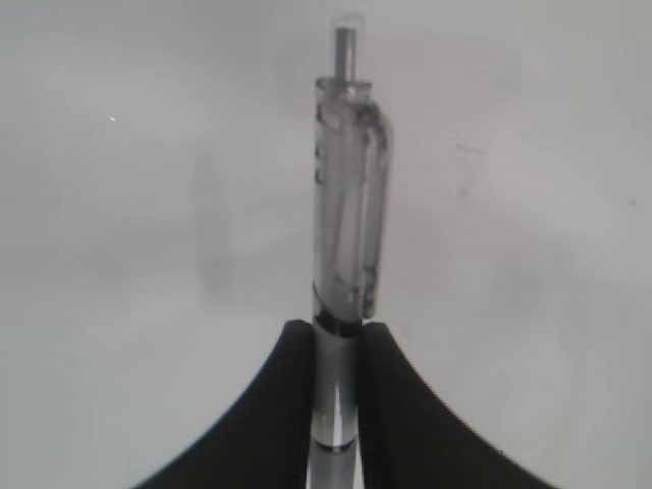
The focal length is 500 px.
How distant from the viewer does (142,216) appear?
0.189m

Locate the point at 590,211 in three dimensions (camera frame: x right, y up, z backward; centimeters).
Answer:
(11.8, 0.7, -22.7)

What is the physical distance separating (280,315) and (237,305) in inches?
0.73

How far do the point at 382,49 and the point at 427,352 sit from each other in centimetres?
13.5

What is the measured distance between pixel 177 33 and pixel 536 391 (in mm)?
228

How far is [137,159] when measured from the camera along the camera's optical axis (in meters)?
0.183

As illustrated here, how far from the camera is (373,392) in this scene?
3.56 inches

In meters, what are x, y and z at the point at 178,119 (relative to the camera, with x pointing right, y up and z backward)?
(-0.053, 0.039, -0.182)

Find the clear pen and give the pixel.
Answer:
[351, 204]

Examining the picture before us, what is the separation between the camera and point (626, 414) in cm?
26.7

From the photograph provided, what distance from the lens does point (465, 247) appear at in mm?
220

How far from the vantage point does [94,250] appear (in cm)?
19.0

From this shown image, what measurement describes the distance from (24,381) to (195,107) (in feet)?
0.419

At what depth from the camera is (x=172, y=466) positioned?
0.218ft

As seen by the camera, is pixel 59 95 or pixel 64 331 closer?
pixel 59 95

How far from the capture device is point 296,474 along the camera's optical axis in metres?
0.077

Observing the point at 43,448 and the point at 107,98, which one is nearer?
the point at 107,98
